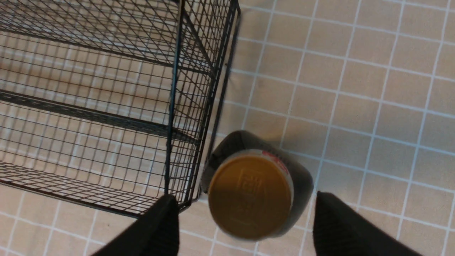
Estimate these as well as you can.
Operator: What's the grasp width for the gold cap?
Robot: Around 3.2 cm across.
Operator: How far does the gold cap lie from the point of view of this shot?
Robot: Depth: 12.5 cm.
